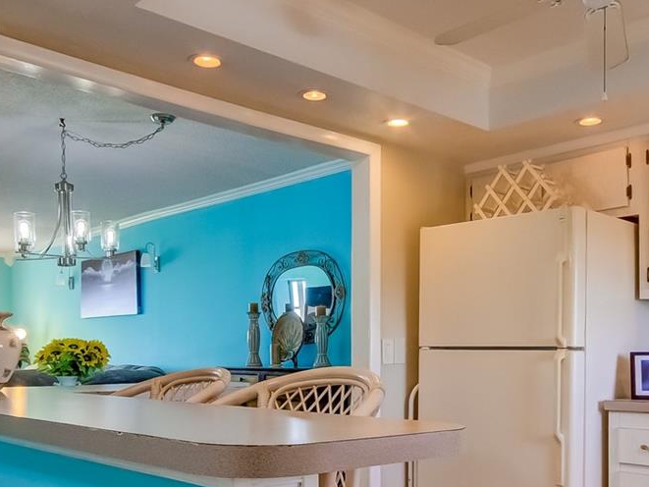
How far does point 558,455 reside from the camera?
2.92m

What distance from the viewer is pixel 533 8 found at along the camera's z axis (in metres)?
2.13

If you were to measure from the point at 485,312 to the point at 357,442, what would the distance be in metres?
2.45

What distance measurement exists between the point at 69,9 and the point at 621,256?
7.71 feet

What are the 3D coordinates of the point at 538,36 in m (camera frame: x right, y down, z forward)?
(0.86, -0.82, 3.10)

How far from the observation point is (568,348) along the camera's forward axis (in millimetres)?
2943

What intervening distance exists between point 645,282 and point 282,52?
184 centimetres

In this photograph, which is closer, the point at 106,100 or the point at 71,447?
the point at 71,447

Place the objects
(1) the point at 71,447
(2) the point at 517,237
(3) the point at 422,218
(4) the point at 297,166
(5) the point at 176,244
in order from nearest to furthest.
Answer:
(1) the point at 71,447
(2) the point at 517,237
(3) the point at 422,218
(4) the point at 297,166
(5) the point at 176,244

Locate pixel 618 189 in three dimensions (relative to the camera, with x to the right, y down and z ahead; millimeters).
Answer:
(1328, -237, 3420)

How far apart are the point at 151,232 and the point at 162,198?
757 millimetres

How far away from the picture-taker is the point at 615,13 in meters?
2.15

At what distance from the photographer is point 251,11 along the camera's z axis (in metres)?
2.60

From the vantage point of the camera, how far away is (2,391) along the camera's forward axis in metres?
2.08

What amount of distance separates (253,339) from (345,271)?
853 mm

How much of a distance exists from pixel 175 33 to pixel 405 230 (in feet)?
5.37

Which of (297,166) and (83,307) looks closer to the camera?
(297,166)

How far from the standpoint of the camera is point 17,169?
505 cm

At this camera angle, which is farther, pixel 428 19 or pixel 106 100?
pixel 106 100

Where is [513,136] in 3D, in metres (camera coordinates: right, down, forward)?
(0.88, -0.49, 3.57)

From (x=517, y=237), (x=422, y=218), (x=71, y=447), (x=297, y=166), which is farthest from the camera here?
(x=297, y=166)

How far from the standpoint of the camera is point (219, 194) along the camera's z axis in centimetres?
584

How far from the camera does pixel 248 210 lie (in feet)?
18.4
